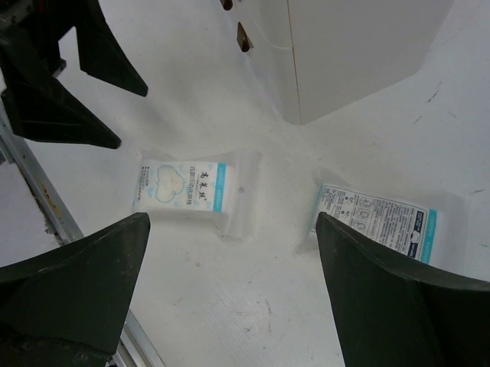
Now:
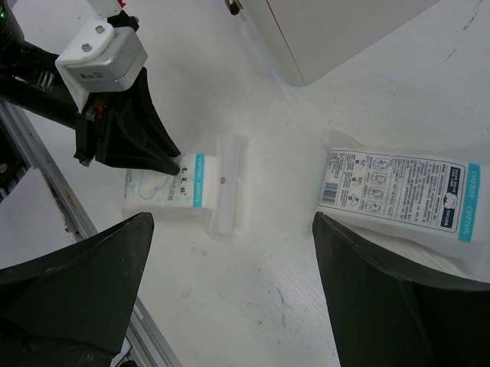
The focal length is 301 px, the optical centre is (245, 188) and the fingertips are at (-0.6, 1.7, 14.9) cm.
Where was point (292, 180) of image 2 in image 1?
[286, 206]
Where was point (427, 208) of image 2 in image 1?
[398, 241]
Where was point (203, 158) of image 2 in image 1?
[224, 168]
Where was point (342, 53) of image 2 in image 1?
[336, 103]
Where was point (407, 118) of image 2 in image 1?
[383, 165]
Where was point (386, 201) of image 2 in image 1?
[367, 232]
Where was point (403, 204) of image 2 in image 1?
[380, 237]
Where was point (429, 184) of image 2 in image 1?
[401, 223]
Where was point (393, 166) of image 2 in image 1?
[375, 205]
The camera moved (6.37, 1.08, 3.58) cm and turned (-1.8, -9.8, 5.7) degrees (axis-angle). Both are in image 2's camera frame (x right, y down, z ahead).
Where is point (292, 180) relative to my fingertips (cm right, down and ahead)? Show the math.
Match in image 1: (286, 206)
Lens distortion: small
Without the rotation = (286, 206) rotated by (1.8, 9.8, -5.7) degrees = (341, 190)
Disparity in x = 341 - 292 = 49 px
Pixels from centre = 341 - 245 = 96 px
Depth = (focal length * move right - pixels from centre * move ahead) / disparity = (301 * 6.37 - 96 * 3.58) / 49 = (1917.37 - 343.68) / 49 = 1573.69 / 49 = 32.1 cm
Right of the camera = (x - centre x) * depth / focal length = (292 - 245) * 32.1 / 301 = 5.0 cm
Down from the camera = (y - centre y) * depth / focal length = (180 - 188) * 32.1 / 301 = -0.9 cm
From the fingertips = (right, down, depth) - fingertips = (5.0, -0.9, 32.1) - (-0.6, 1.7, 14.9) = (5.6, -2.6, 17.2) cm
Between the fingers? no
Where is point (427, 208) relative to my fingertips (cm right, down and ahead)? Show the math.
Match in image 1: (398, 241)
Lens distortion: small
Without the rotation = (398, 241) rotated by (1.8, 9.8, -5.7) degrees = (474, 217)
Disparity in x = 474 - 427 = 47 px
Pixels from centre = 474 - 245 = 229 px
Depth = (focal length * move right - pixels from centre * move ahead) / disparity = (301 * 6.37 - 229 * 3.58) / 47 = (1917.37 - 819.82) / 47 = 1097.55 / 47 = 23.4 cm
Right of the camera: about 14.4 cm
Down from the camera: about 1.6 cm
From the fingertips = (right, down, depth) - fingertips = (14.4, 1.6, 23.4) - (-0.6, 1.7, 14.9) = (15.0, -0.1, 8.5) cm
Between the fingers? no
